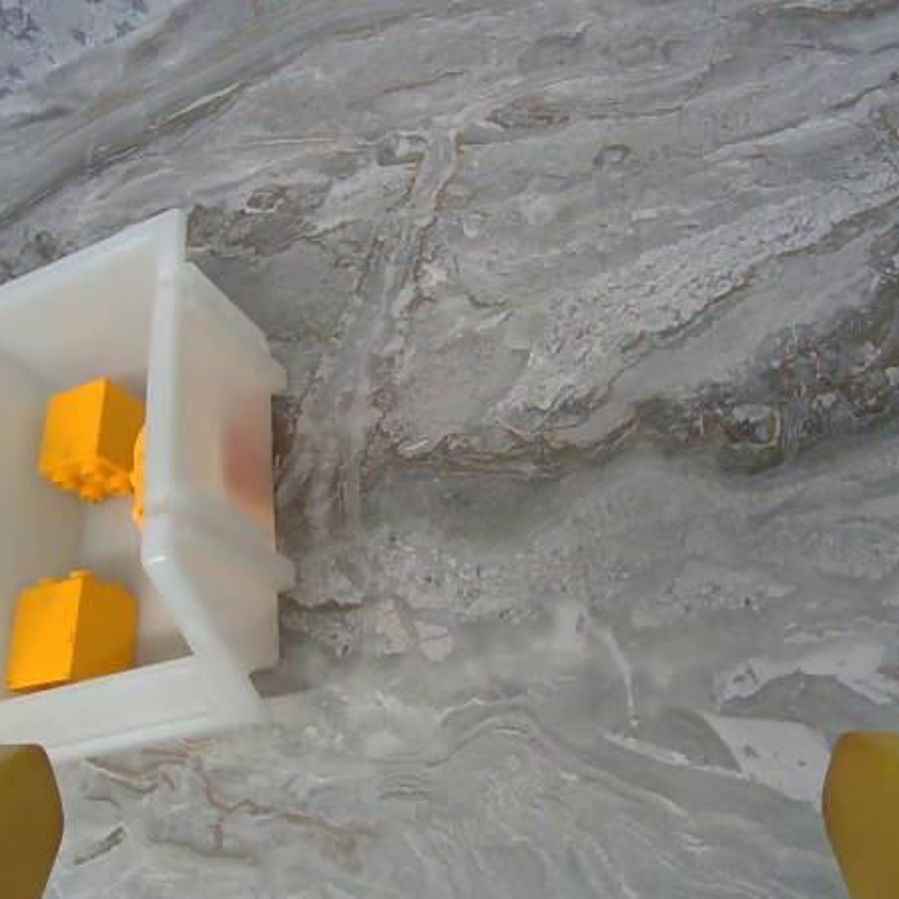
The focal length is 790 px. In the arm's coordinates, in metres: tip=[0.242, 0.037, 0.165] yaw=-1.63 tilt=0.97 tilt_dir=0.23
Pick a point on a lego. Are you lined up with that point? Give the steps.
Lego: at (95, 422)
Spot straight below the gripper: (653, 830)
Error right in the image ≈ -0.199 m
Error up in the image ≈ 0.161 m
Image right, in the arm's axes = (cos(yaw), sin(yaw)) = (cos(-1.63), sin(-1.63)) = (-0.059, -0.998)
Image up, in the arm's axes = (-sin(yaw), cos(yaw)) = (0.998, -0.059)
Move = error right * image right + error up * image up = -0.199 * (-0.059, -0.998) + 0.161 * (0.998, -0.059) = (0.172, 0.189) m
Target = tip + move = (0.242, 0.037) + (0.172, 0.189) = (0.414, 0.226) m
Length of the move = sqrt(0.172^2 + 0.189^2) = 0.256 m
Lined up (within 0.02 m)? 0.256 >= 0.02, so no
